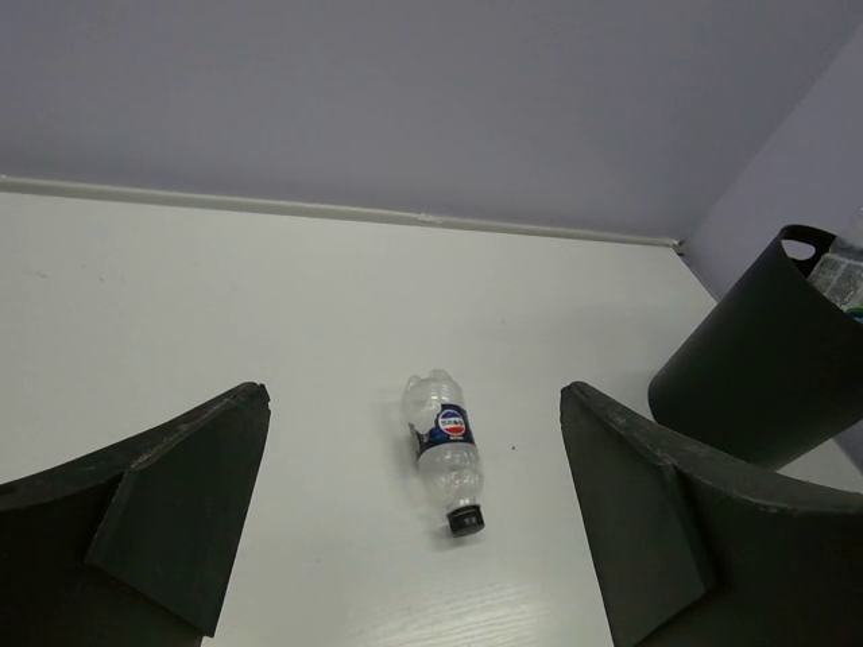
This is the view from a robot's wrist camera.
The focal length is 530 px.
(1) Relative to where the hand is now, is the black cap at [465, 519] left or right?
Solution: Right
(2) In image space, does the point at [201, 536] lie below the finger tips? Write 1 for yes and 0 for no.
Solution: 1
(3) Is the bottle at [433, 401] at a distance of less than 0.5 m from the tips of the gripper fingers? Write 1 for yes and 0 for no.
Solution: 1
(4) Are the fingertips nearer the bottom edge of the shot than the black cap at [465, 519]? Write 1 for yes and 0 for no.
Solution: 0
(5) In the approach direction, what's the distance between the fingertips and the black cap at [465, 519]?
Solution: 7.6 cm
